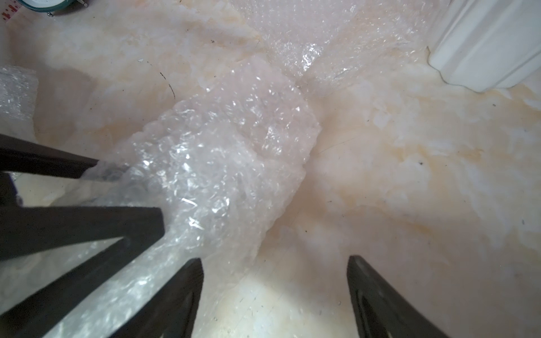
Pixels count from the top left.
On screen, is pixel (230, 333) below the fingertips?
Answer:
yes
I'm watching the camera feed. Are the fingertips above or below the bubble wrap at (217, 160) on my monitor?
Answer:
below
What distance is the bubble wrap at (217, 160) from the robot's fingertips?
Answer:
2.5 inches
